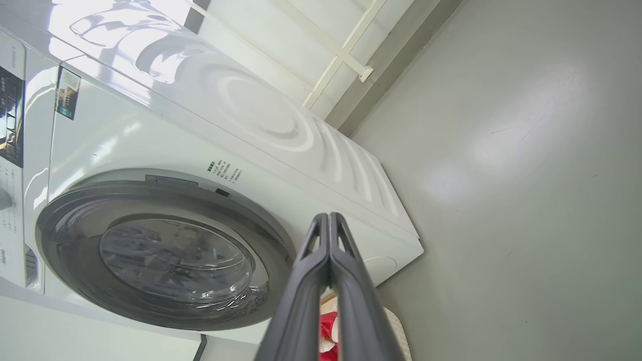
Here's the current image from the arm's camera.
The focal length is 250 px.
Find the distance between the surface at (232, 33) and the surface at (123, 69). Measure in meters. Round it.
Somewhere around 0.86 meters.
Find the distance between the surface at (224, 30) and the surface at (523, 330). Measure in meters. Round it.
Somewhere around 1.34 meters.
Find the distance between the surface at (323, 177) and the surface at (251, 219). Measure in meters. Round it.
Somewhere around 0.17 meters.
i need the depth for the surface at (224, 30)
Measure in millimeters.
Somewhere near 1063 millimeters.
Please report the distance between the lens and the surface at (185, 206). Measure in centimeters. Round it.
Roughly 37 centimeters from the viewpoint.
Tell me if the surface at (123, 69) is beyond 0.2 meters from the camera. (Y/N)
Y.
